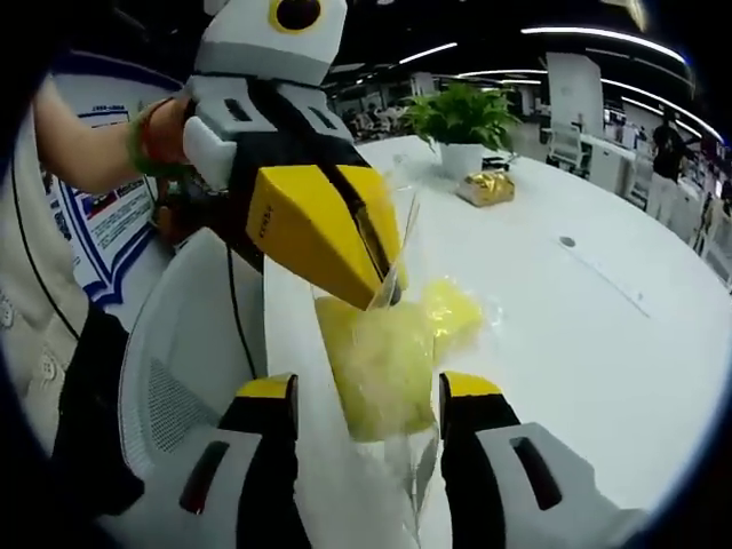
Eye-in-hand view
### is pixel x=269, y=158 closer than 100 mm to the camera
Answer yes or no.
yes

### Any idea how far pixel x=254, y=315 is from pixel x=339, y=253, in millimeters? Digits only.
409

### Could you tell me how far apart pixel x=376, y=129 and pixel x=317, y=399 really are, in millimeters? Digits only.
5973

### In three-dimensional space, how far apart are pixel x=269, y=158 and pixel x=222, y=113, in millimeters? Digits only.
35

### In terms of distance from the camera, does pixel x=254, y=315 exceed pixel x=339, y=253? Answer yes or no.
yes

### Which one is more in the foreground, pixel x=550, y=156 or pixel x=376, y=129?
pixel x=550, y=156

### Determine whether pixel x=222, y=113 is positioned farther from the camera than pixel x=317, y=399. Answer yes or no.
no

